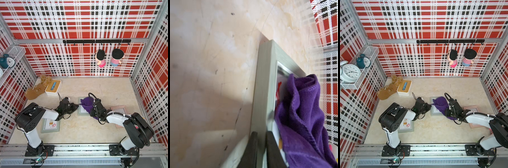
Question: How far away from the viewer does the cloth near x=302, y=116 sit? (Unit: centimeters) Format: JSON
Answer: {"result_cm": 11.6}

Question: I'd like the distance from the camera to point x=244, y=75. (Unit: centimeters) Format: JSON
Answer: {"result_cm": 10.0}

Question: Estimate the camera's range to point x=310, y=12. (Unit: centimeters) Format: JSON
Answer: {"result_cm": 36.8}

Question: How far is point x=260, y=7 from where the picture was taken? (Unit: centimeters) Format: JSON
Answer: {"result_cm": 12.2}

Question: Work out how far point x=193, y=114 is from the camera's viewpoint. (Unit: centimeters) Format: JSON
Answer: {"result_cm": 6.8}

